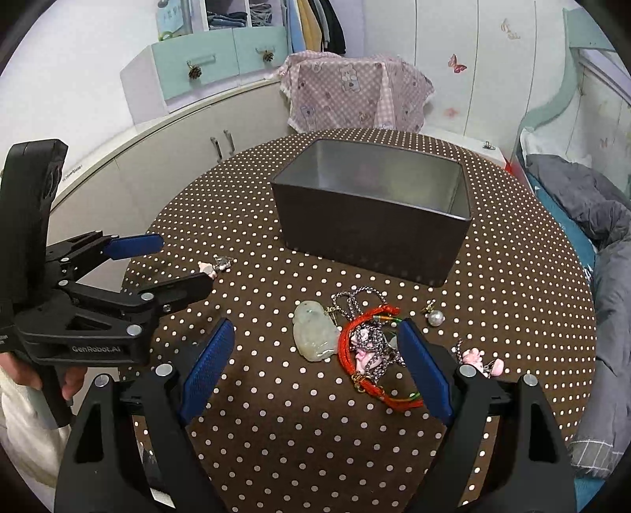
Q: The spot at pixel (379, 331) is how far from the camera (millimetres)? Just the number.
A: 146
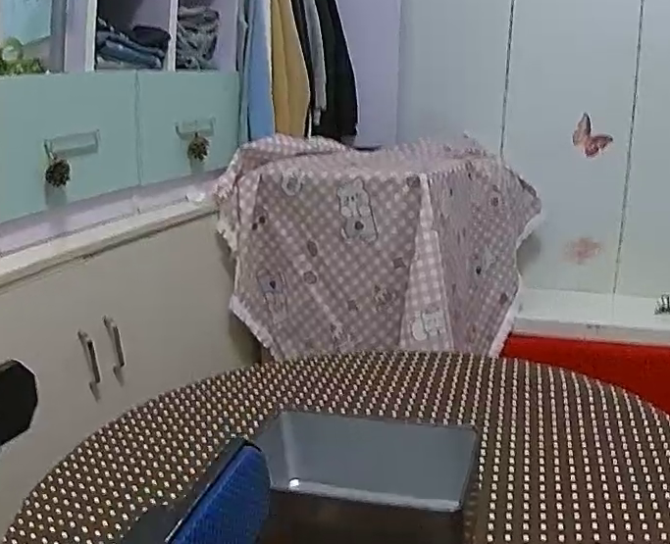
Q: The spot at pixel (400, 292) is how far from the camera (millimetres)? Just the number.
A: 1227
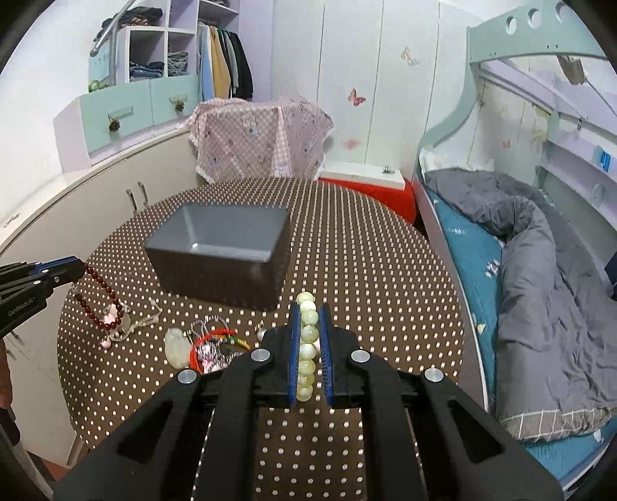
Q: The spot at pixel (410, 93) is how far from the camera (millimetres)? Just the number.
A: 1246
